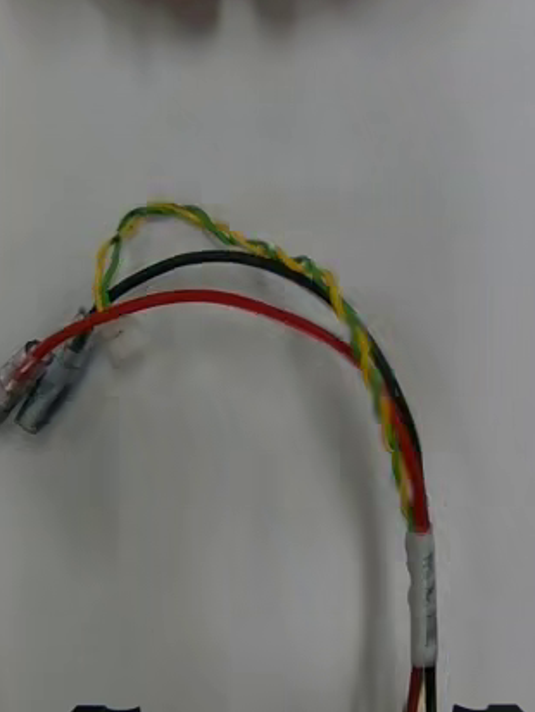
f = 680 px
Operator: Which one is closer up, point (78, 695) or point (489, 18)?
Robot: Point (489, 18)
Operator: If you stretched a string from point (75, 702) straight to point (31, 162), how long would it be?
Robot: 102 millimetres
Operator: How far away from the viewer does point (249, 605) sit?
Robot: 128 millimetres
Operator: i need the depth for point (335, 619)
Robot: 129 millimetres
Operator: how far point (78, 695) from point (249, 605)
Robot: 40 millimetres
Operator: How far is point (301, 561) from me, looking through this camera?
Robot: 126 millimetres
Operator: Checking: how far is point (75, 702) from my camera right now?
Robot: 133 millimetres
Operator: How far is it from point (335, 619) over to point (301, 561)?
Robot: 14 millimetres
